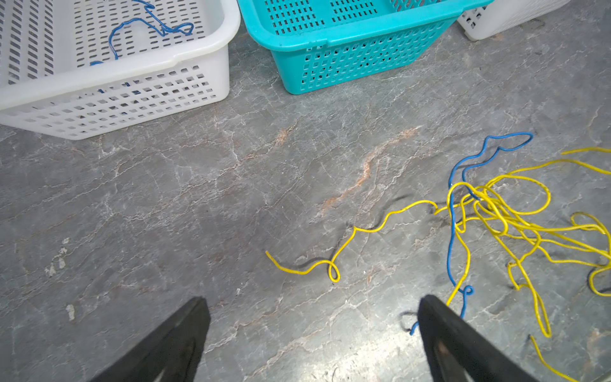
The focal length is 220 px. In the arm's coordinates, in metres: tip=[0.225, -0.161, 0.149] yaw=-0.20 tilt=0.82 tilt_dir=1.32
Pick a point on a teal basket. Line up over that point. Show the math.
Teal basket: pixel (332, 41)
Spot straight below the gripper: (299, 289)
Offset right in the picture ~ 0.024 m
Offset up in the picture ~ 0.189 m
Picture right, in the arm's axes = (cos(yaw), sin(yaw)) = (cos(-0.20), sin(-0.20)) = (0.980, -0.199)
Picture up, in the arm's axes = (-sin(yaw), cos(yaw)) = (0.199, 0.980)
Move = offset right * picture right + offset up * picture up = 0.024 * (0.980, -0.199) + 0.189 * (0.199, 0.980) = (0.061, 0.180) m
New position = tip + move = (0.225, -0.161) + (0.061, 0.180) = (0.286, 0.019) m
Distance to move = sqrt(0.061**2 + 0.180**2) = 0.190 m
Lined up already (within 0.02 m)? 0.190 >= 0.02, so no
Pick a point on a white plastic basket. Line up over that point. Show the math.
White plastic basket: pixel (83, 112)
Spot straight below the gripper: (299, 289)
Offset right in the picture ~ -0.214 m
Offset up in the picture ~ 0.155 m
Picture right, in the arm's axes = (cos(yaw), sin(yaw)) = (cos(-0.20), sin(-0.20)) = (0.980, -0.199)
Picture up, in the arm's axes = (-sin(yaw), cos(yaw)) = (0.199, 0.980)
Move = offset right * picture right + offset up * picture up = -0.214 * (0.980, -0.199) + 0.155 * (0.199, 0.980) = (-0.179, 0.194) m
New position = tip + move = (0.225, -0.161) + (-0.179, 0.194) = (0.046, 0.033) m
Distance to move = sqrt((-0.179)**2 + 0.194**2) = 0.264 m
Lined up already (within 0.02 m)? 0.264 >= 0.02, so no
